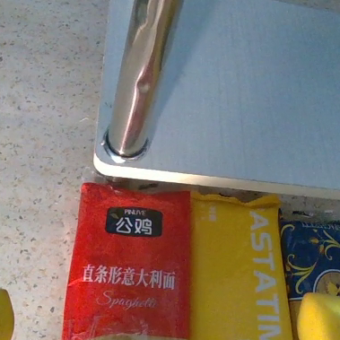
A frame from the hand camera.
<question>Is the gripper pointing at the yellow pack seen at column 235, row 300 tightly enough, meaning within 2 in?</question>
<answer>Nope.</answer>
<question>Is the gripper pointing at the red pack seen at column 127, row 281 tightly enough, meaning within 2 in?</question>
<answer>Nope.</answer>
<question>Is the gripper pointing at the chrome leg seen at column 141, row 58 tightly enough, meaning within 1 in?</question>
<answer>Nope.</answer>
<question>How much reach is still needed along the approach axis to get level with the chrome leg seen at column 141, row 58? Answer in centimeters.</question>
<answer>10.2 cm from the fingertips.</answer>
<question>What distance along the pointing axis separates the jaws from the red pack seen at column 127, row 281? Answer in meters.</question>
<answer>Looks like 0.108 m.</answer>
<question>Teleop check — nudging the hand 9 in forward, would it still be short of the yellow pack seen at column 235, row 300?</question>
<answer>Nope.</answer>
